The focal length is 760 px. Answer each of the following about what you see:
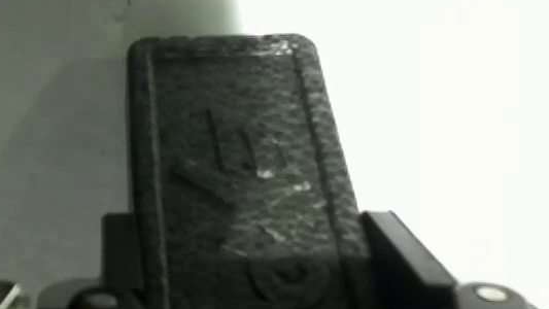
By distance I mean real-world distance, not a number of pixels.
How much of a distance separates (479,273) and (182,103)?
0.11m

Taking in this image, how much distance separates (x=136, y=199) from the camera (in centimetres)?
15.9

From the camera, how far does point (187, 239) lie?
0.15m

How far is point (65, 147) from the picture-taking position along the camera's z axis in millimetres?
234

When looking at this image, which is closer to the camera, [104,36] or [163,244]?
[163,244]

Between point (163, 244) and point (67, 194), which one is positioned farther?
point (67, 194)

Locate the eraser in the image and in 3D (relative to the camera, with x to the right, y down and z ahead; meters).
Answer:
(237, 151), at (-0.008, -0.001, 0.170)

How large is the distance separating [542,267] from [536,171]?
0.03 m

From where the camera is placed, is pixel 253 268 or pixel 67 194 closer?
pixel 253 268

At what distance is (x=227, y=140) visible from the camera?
0.564 ft

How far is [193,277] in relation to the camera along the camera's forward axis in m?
0.15

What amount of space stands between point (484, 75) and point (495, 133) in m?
0.02

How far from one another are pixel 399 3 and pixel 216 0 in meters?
0.05

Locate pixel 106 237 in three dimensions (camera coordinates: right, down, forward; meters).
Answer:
(-0.033, 0.017, 0.148)

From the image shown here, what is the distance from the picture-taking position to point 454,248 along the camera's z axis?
0.23 metres

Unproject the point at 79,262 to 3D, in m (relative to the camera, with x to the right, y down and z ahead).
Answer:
(-0.063, 0.035, 0.237)

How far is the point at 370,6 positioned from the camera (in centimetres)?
22.5

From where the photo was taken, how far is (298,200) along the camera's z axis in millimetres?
164
